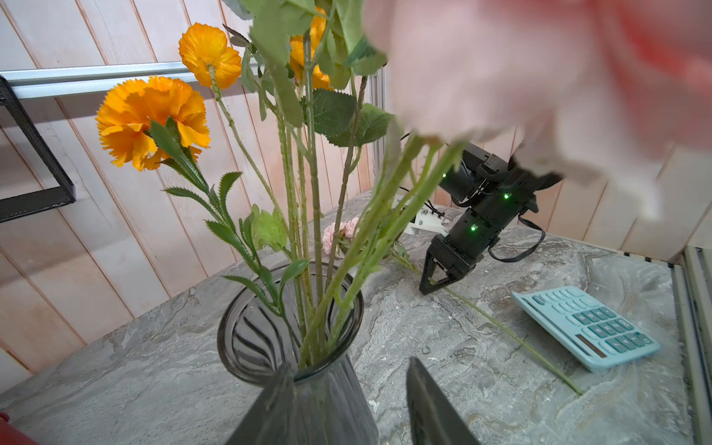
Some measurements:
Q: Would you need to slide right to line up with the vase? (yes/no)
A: No.
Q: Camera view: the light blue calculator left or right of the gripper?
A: right
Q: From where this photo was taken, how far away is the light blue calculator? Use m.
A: 0.324
